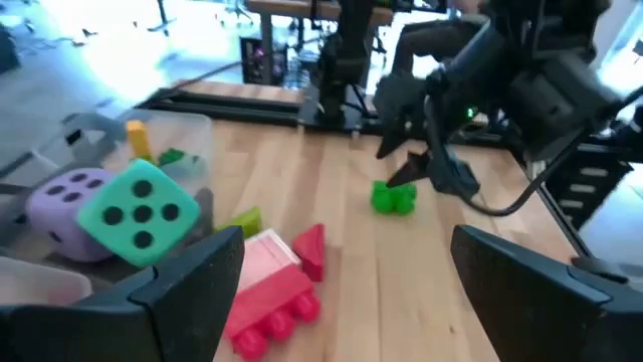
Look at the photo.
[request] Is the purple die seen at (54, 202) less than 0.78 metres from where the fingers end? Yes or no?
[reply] yes
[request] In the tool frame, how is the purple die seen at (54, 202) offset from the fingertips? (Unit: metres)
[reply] 0.288 to the left, 0.075 down, 0.207 forward
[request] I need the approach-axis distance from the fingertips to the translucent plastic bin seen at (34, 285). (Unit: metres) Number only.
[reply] 0.146
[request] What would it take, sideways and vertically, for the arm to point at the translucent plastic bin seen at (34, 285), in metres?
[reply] 0.273 to the left, 0.130 down
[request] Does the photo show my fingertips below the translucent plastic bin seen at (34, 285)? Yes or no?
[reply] no
